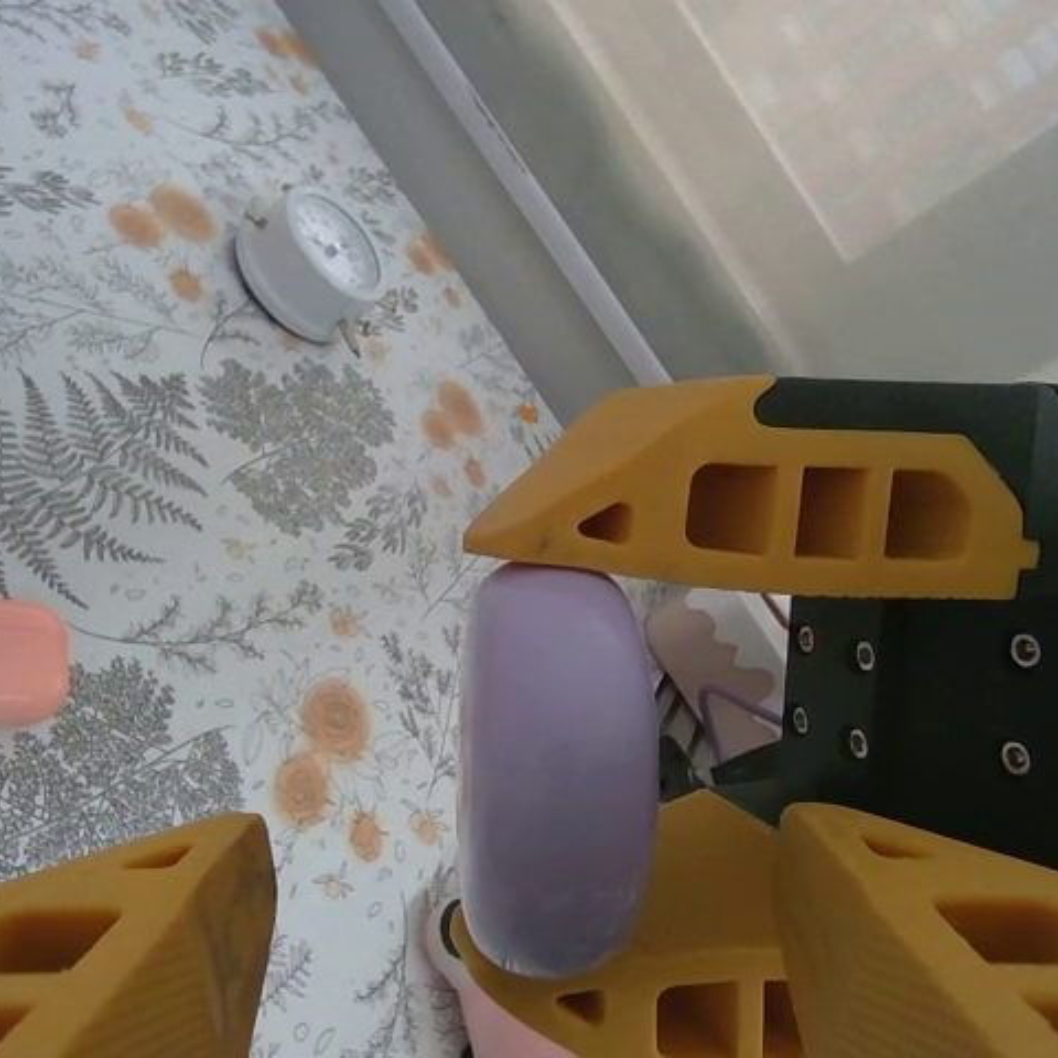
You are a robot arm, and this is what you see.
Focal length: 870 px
Between the lavender charging case at pixel (560, 772) and the small round dial, which one is actually smaller? The lavender charging case.
In terms of the image's left and right, which way does the lavender charging case at pixel (560, 772) go to reach the small round dial? Left.
The small round dial stays put; to reach it, must the lavender charging case at pixel (560, 772) move farther from the camera or closer to it? Farther.
Is the small round dial down or up from the lavender charging case at pixel (560, 772) as it appears in the image? Up.
